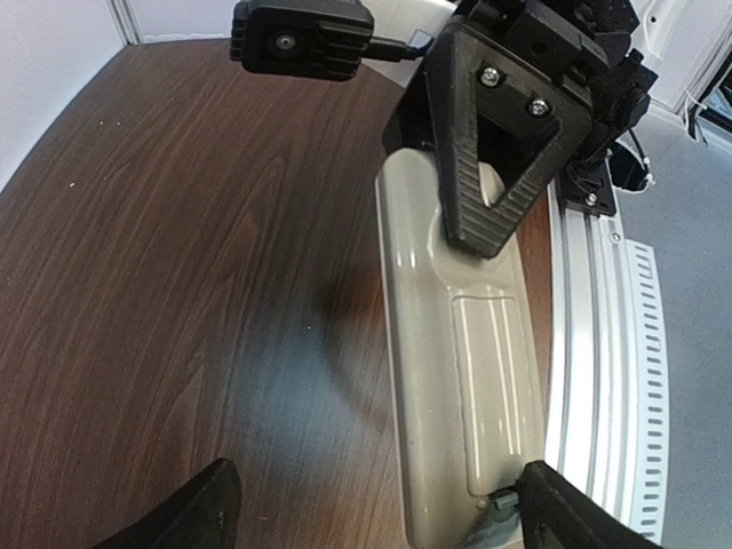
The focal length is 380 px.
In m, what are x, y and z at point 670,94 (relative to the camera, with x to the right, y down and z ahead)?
(0.482, -0.314, 0.447)

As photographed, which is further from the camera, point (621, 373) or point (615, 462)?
point (621, 373)

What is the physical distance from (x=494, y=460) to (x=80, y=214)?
450 mm

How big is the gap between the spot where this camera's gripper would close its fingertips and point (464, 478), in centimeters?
2.3

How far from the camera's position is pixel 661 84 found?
0.440 m

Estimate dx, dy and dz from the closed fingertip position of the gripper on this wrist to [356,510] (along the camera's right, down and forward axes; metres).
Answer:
(-0.014, 0.100, 0.140)

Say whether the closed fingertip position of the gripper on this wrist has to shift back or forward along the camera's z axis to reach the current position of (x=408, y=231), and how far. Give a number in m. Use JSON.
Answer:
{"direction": "forward", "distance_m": 0.019}

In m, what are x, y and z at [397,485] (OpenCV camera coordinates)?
(0.015, 0.137, 0.242)

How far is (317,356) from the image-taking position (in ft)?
0.923

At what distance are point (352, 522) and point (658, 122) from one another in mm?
650

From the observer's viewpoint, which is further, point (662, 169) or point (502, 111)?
point (662, 169)

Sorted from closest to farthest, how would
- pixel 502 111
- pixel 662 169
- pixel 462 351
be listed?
pixel 462 351
pixel 502 111
pixel 662 169

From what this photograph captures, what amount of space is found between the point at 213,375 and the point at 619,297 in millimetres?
358

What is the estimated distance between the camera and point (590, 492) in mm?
237

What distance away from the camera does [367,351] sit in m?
0.284

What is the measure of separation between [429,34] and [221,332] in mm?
251

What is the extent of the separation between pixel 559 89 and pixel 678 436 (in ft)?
1.041

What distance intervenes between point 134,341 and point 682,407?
0.488 meters

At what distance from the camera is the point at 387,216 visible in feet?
0.383

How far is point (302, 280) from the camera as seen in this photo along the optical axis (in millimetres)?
309

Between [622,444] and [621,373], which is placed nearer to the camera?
[622,444]

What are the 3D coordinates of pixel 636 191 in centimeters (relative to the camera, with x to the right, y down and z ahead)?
(30.7, -11.2, 37.3)

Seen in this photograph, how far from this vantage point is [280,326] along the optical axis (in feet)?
0.952

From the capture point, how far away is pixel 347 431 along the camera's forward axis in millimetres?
258

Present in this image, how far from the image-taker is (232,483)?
91mm

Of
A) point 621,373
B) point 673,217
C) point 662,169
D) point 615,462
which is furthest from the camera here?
point 662,169

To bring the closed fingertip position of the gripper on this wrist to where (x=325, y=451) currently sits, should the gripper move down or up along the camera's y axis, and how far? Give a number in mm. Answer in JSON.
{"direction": "down", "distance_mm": 62}
